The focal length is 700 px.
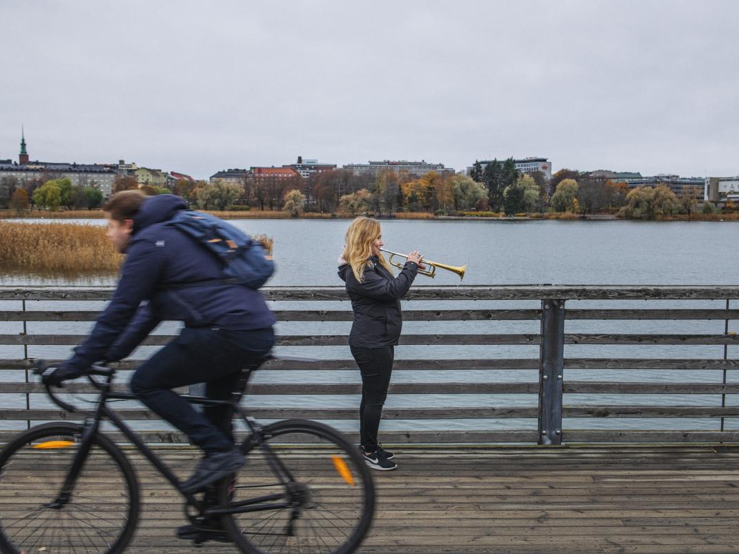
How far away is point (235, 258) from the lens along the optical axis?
305cm

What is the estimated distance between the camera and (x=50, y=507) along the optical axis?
3.39 meters

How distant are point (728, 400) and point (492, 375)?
4.88 metres

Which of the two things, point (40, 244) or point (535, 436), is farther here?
point (40, 244)

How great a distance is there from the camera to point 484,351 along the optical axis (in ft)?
45.9

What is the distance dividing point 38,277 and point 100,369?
23.8 metres

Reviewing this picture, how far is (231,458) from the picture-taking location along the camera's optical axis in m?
3.15

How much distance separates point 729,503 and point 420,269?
2.39 meters

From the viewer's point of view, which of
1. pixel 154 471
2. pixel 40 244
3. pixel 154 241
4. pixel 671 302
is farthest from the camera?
pixel 40 244

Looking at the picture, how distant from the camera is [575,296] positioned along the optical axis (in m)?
5.17

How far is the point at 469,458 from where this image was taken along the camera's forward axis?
508cm

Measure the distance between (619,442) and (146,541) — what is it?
3.47 metres

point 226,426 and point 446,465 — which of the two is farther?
point 446,465

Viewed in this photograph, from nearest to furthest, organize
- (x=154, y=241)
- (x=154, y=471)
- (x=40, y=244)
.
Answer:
(x=154, y=241), (x=154, y=471), (x=40, y=244)

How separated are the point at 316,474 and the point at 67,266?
2448cm

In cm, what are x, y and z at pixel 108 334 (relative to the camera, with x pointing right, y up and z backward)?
(-111, -24, -302)

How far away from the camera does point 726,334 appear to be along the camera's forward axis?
207 inches

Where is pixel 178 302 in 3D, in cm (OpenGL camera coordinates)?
(-82, -11, -303)

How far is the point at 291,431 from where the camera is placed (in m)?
3.18

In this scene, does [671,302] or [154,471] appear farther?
[671,302]

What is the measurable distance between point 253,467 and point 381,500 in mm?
1345

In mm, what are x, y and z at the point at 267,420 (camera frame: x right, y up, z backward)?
(-789, -1110, -5479)

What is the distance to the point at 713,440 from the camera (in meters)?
5.29
